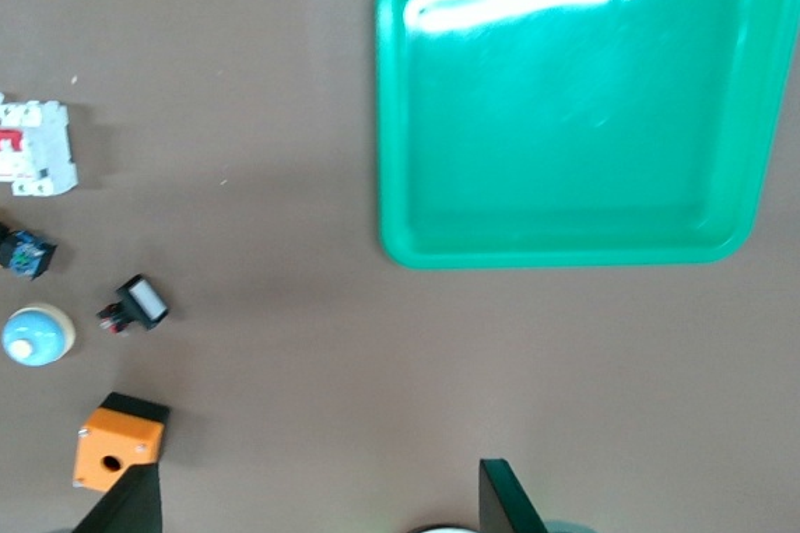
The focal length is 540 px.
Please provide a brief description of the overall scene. The photo shows a plain brownish-grey surface with a large tray at the upper right and several small components, some of them electrical in appearance, along the left side. Two dark gripper fingers extend into view from the bottom edge.
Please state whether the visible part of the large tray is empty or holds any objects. The visible part of the tray is empty.
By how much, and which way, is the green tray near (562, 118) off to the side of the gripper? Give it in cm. Right 19.7 cm.
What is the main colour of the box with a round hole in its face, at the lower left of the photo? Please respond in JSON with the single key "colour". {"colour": "orange"}
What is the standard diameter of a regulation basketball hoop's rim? 18 inches (about 46 cm)
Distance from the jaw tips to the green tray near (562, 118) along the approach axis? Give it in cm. 33.1 cm.
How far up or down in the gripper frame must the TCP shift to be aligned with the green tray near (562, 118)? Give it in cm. Up 16.0 cm.
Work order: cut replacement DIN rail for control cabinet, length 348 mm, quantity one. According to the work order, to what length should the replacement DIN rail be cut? The replacement DIN rail should be cut to a length of 348 mm.
